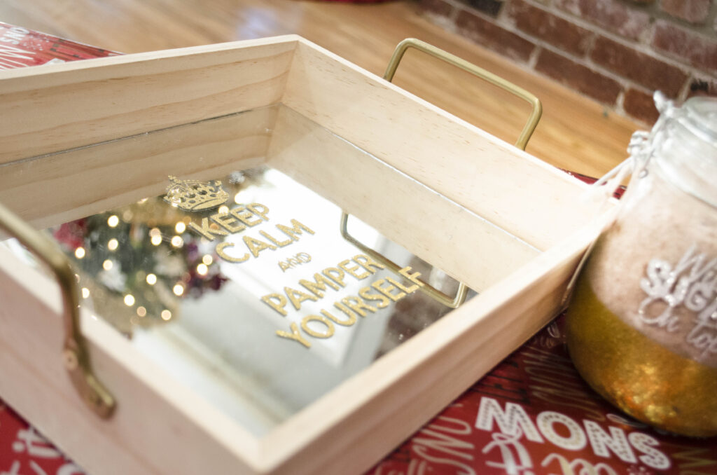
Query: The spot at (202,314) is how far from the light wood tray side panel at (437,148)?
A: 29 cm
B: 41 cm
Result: A: 29 cm
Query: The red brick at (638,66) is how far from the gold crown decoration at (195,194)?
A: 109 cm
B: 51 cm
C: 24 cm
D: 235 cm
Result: A: 109 cm
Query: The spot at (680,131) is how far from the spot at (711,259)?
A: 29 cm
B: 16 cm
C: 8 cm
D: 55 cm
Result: C: 8 cm
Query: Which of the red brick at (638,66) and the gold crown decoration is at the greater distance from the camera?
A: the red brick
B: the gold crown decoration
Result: A: the red brick
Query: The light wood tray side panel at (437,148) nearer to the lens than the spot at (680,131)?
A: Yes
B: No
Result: B: No
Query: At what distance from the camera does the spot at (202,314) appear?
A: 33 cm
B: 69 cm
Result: B: 69 cm
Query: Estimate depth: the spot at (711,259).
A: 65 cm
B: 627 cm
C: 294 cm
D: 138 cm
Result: A: 65 cm
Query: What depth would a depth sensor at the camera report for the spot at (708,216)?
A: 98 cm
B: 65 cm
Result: B: 65 cm
